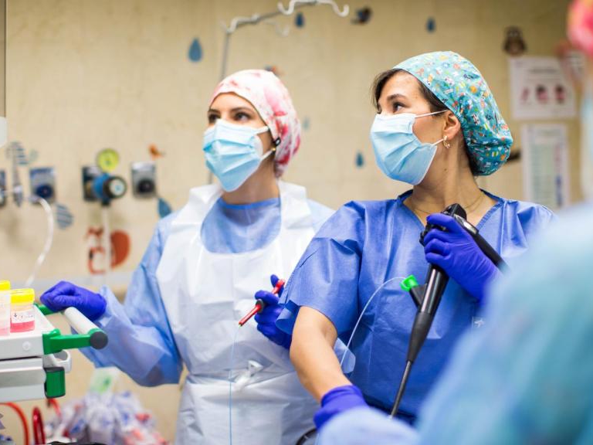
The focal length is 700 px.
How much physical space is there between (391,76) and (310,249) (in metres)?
0.44

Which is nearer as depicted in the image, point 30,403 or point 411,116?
point 411,116

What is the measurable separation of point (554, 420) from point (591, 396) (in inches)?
1.4

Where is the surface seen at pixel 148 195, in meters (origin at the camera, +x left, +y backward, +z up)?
(0.57, -2.72, 0.11)

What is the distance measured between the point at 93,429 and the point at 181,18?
5.14 ft

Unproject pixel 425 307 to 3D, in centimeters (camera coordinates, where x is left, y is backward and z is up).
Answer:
(-24, -131, -16)

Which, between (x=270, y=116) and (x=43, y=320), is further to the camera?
(x=270, y=116)

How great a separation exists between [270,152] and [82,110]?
0.99 metres

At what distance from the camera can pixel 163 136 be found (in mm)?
2740

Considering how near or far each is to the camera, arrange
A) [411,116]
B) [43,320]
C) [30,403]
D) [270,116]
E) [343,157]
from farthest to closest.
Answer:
[343,157]
[30,403]
[270,116]
[411,116]
[43,320]

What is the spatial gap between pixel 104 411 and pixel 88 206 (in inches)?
30.6

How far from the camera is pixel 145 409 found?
107 inches

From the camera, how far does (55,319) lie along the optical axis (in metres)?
2.62

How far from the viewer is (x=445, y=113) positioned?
156cm

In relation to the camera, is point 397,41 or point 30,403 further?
point 397,41

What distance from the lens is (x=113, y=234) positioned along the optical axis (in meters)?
2.68

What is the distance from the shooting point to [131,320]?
73.6 inches

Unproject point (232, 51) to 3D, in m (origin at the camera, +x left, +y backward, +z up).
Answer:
(0.26, -2.82, 0.69)

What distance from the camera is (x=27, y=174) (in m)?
2.54

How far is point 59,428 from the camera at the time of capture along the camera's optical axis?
2.24 meters

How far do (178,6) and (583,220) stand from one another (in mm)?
2419

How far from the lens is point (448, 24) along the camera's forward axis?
3.18m

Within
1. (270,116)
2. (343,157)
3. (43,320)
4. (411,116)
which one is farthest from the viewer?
(343,157)
